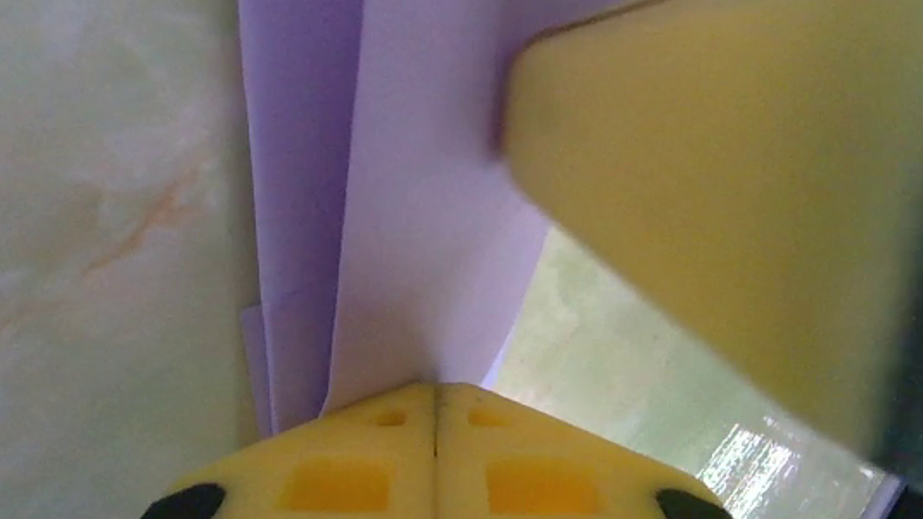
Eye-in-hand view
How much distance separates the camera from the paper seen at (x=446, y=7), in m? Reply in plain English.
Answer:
0.078 m.
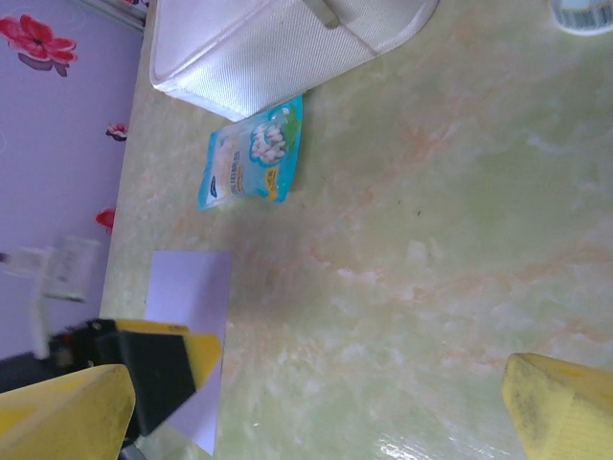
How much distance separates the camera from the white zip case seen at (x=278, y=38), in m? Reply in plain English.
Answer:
0.257 m.
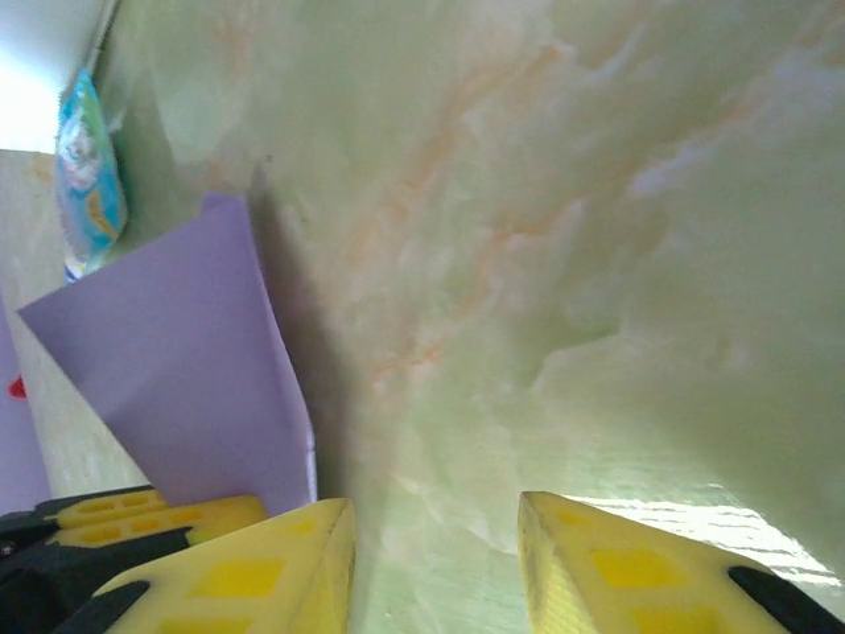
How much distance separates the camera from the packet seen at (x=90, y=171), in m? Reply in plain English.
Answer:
0.254 m.
